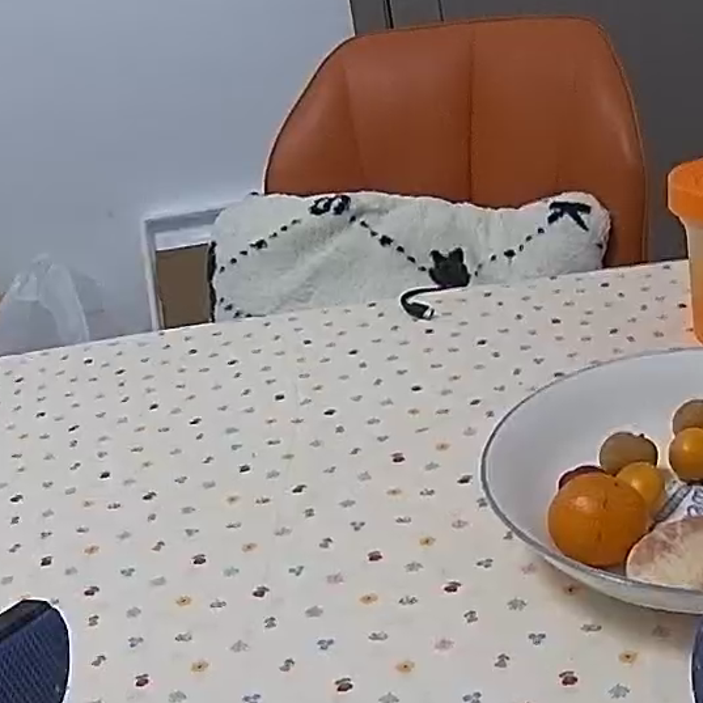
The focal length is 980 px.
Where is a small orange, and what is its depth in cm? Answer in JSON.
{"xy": [597, 519], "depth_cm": 39.1}
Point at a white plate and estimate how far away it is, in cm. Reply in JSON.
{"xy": [560, 424], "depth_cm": 48.5}
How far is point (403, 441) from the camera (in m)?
0.548
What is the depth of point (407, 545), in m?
0.459
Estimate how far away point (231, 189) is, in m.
1.947
